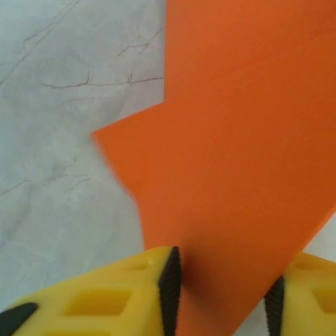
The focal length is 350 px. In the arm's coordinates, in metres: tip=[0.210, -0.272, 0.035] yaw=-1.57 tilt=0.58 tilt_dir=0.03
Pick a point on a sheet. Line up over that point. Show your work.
Sheet: pixel (295, 140)
Going straight down, the gripper lands at: (221, 265)
Gap right in the picture ~ 0.019 m
Gap up in the picture ~ 0.032 m
Picture right, in the arm's axes = (cos(yaw), sin(yaw)) = (cos(-1.57), sin(-1.57)) = (0.001, -1.000)
Picture up, in the arm's axes = (-sin(yaw), cos(yaw)) = (1.000, 0.001)
Move = gap right * picture right + gap up * picture up = 0.019 * (0.001, -1.000) + 0.032 * (1.000, 0.001) = (0.032, -0.019) m
Goal = tip + move = (0.210, -0.272) + (0.032, -0.019) = (0.242, -0.291) m
Length of the move = sqrt(0.032**2 + (-0.019)**2) = 0.037 m
Lined up to begin with (within 0.02 m)? 0.037 >= 0.02, so no
